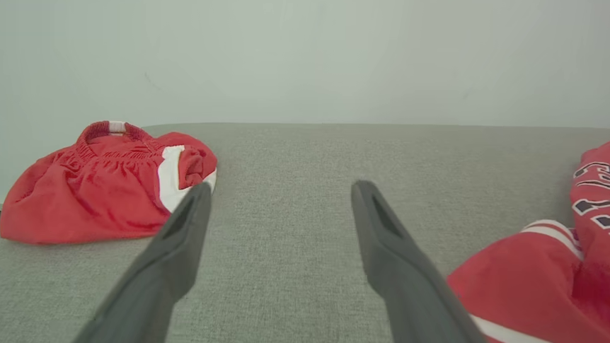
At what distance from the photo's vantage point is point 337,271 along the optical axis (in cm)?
24.1

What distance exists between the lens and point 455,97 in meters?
0.630

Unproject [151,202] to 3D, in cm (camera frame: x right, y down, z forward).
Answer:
(-12.7, 2.6, 27.5)

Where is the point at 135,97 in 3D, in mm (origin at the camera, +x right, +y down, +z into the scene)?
(-324, -143, 633)

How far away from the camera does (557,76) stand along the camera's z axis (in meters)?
0.610

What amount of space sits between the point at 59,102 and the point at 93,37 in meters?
0.158

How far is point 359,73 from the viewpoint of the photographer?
2.009ft

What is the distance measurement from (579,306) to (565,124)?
22.37 inches

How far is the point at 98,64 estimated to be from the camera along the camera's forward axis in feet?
1.990

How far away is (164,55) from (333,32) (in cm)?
30.0

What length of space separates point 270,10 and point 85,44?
0.343m

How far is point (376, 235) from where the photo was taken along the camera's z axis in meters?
0.089

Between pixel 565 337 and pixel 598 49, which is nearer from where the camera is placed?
pixel 565 337

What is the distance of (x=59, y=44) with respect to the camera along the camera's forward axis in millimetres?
592

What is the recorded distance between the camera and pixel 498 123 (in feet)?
2.126

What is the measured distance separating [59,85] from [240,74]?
359 mm

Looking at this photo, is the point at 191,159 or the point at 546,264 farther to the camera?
the point at 191,159

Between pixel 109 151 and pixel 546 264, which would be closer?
pixel 546 264

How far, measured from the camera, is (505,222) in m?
0.283

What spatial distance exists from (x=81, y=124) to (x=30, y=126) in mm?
117

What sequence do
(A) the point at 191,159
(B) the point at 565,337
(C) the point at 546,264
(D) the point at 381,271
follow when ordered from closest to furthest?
1. (D) the point at 381,271
2. (B) the point at 565,337
3. (C) the point at 546,264
4. (A) the point at 191,159

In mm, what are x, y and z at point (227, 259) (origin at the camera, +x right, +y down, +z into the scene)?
(-58, 66, 250)

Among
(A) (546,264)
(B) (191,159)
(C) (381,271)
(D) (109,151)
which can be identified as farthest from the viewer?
(D) (109,151)
